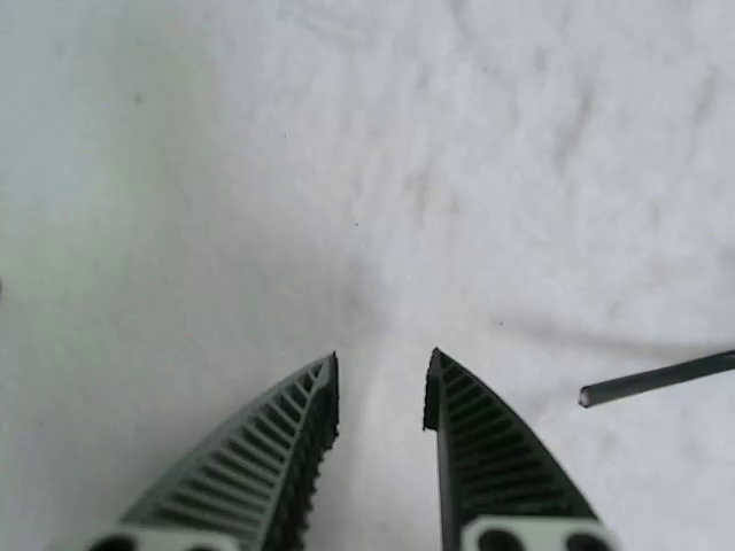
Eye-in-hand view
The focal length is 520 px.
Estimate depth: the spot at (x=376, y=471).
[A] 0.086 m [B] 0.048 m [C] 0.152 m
[C] 0.152 m
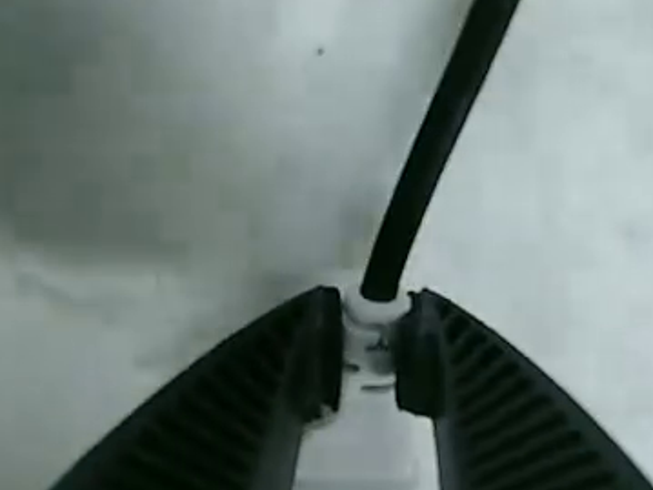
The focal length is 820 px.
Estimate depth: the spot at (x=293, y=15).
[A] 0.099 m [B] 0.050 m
[A] 0.099 m
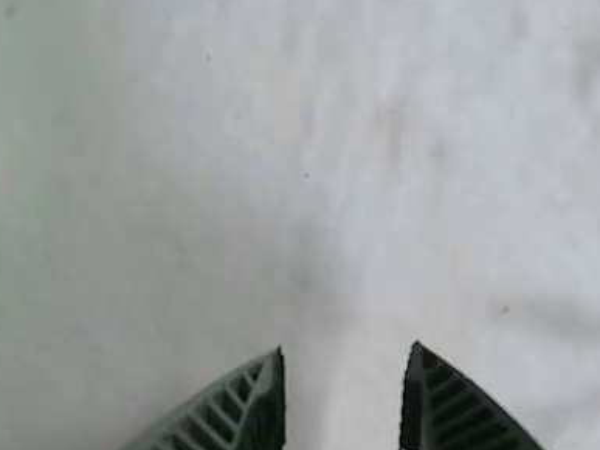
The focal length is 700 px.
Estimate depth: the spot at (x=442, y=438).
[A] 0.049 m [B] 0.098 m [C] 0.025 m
[B] 0.098 m
